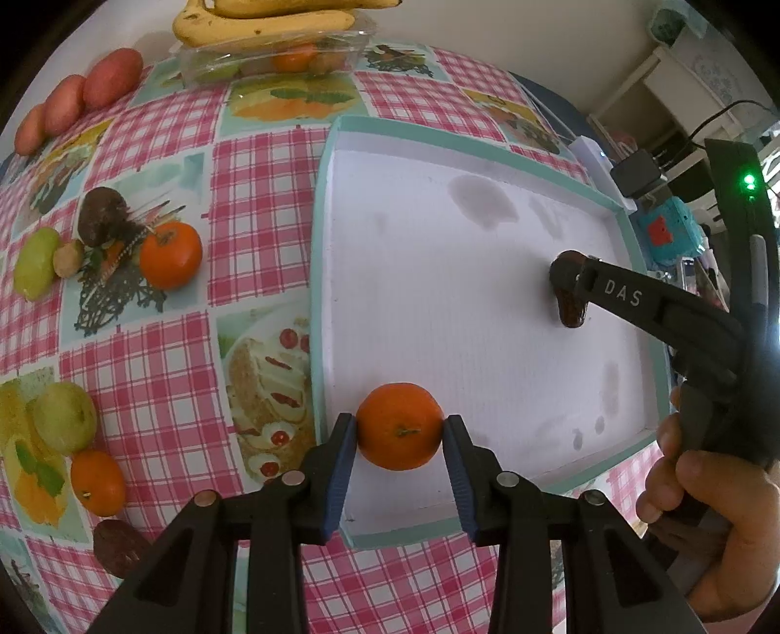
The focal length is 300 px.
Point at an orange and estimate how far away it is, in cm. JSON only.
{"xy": [399, 419], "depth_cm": 11.2}
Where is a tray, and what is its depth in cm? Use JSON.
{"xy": [439, 234], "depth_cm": 17.9}
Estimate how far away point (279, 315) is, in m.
0.146
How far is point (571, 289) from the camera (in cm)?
17.0
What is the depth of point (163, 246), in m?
0.106
